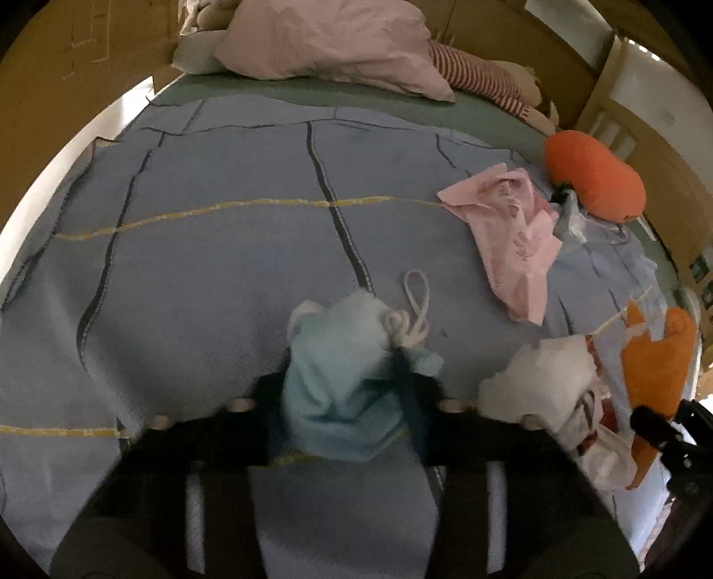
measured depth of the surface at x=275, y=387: 96 mm
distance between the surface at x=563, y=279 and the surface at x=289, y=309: 252 mm
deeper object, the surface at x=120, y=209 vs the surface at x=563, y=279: the surface at x=563, y=279
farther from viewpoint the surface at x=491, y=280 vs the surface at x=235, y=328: the surface at x=491, y=280
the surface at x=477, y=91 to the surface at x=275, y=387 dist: 931 mm
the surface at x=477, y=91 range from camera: 612 mm
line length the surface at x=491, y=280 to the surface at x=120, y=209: 280 mm
